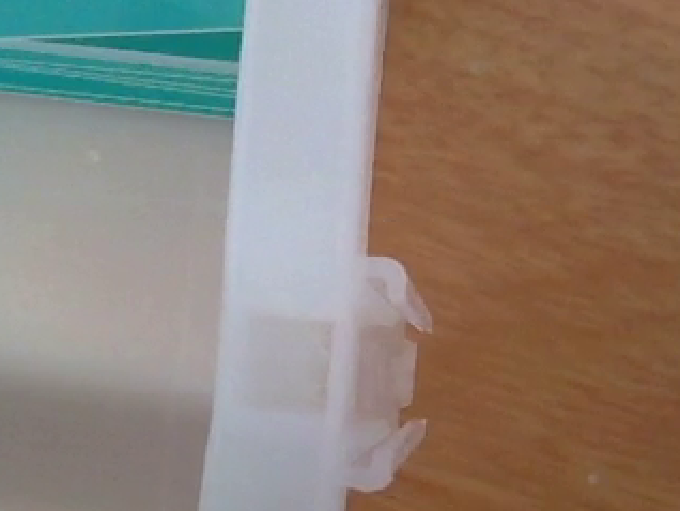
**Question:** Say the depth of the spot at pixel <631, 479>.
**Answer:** 12.9 cm

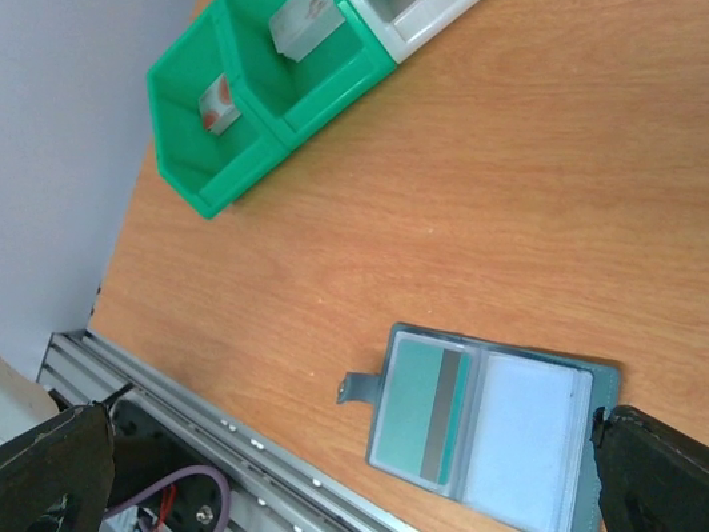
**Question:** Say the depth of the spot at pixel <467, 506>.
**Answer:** 33.0 cm

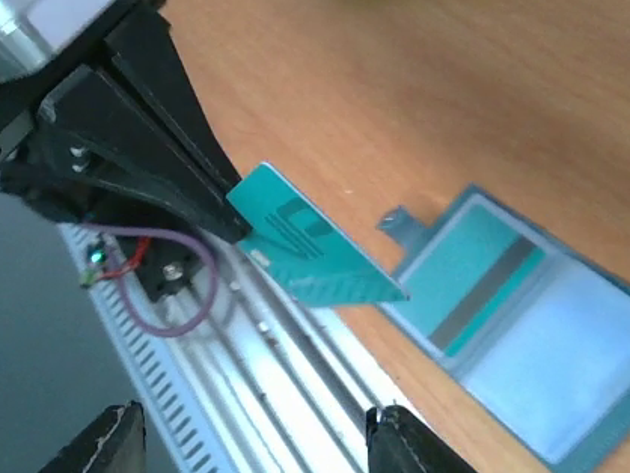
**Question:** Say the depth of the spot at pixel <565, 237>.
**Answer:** 36.9 cm

